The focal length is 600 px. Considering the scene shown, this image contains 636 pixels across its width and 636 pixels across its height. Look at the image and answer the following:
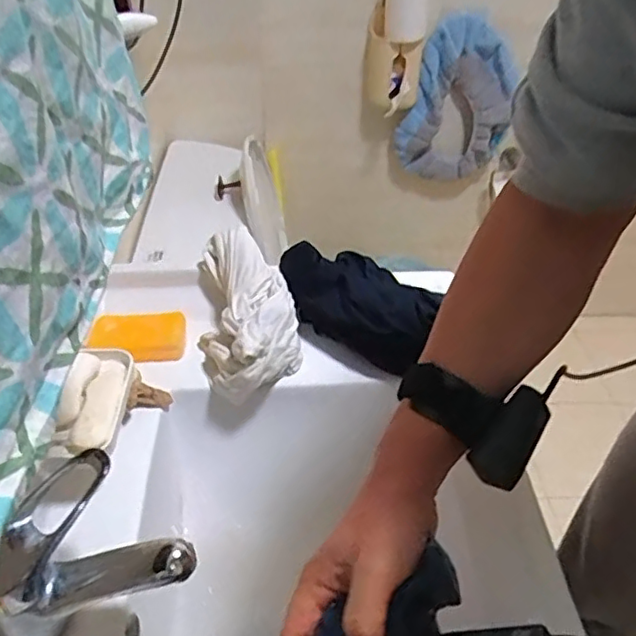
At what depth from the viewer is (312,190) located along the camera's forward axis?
5.162ft

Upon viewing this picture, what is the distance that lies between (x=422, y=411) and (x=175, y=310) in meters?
0.372

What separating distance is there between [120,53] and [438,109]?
48.76 inches

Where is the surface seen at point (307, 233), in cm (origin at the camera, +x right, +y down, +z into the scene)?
(-2.9, -23.0, 162.7)

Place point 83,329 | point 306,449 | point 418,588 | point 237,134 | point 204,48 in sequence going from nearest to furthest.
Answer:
point 83,329, point 418,588, point 306,449, point 204,48, point 237,134

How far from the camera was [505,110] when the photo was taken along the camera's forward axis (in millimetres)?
1453

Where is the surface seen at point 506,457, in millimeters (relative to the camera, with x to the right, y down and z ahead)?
(130, 96, 413)

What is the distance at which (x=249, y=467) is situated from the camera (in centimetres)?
66.8

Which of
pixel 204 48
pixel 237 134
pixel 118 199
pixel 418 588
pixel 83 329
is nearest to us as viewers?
pixel 83 329

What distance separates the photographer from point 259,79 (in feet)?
4.296

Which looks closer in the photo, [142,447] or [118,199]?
[118,199]

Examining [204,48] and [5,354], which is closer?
[5,354]

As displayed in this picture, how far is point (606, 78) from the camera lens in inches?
13.01

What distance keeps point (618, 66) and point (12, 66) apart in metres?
0.297

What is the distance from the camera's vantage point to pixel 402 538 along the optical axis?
1.255 feet

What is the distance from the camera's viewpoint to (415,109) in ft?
4.695

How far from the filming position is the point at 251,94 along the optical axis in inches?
51.83

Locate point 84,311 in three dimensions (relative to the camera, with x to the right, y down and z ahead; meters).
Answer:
(-0.104, -0.003, 0.267)

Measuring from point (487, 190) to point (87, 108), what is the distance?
59.24 inches

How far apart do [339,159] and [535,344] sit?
121.4 cm

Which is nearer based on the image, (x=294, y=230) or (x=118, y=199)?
(x=118, y=199)

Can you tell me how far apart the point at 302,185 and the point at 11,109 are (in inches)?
53.98

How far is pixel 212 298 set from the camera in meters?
0.726
